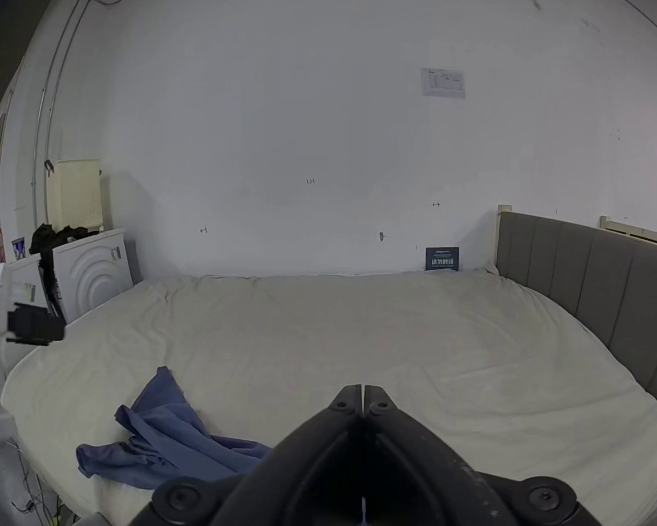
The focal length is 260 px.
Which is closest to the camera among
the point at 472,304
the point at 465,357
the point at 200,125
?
the point at 465,357

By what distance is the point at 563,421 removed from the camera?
0.265 m

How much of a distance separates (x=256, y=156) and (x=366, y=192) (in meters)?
0.595

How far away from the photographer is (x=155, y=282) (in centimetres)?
129.1

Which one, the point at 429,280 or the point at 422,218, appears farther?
the point at 422,218

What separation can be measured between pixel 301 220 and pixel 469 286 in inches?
33.30

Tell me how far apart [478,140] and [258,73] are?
119.6cm

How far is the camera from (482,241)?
46.66 inches

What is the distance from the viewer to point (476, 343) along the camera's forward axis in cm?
55.9

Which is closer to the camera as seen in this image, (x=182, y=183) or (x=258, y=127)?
(x=258, y=127)

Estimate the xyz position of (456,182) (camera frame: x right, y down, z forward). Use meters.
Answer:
(0.616, -0.405, 1.144)

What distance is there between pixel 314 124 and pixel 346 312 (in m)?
0.920

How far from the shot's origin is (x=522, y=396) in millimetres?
357

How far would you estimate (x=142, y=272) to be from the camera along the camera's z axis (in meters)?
1.549

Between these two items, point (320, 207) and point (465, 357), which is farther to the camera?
point (320, 207)

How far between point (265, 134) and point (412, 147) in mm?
736

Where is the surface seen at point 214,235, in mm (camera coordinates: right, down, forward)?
(-646, -157, 1394)

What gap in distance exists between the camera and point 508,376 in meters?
0.419

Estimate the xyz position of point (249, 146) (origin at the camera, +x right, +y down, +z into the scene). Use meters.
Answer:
(-0.423, -0.601, 1.252)

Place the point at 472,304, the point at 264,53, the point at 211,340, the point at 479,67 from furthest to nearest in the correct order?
the point at 264,53 → the point at 479,67 → the point at 472,304 → the point at 211,340

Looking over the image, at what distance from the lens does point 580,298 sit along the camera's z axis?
48.4cm

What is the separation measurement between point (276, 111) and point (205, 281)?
936 mm

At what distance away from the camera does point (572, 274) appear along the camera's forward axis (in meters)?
0.528
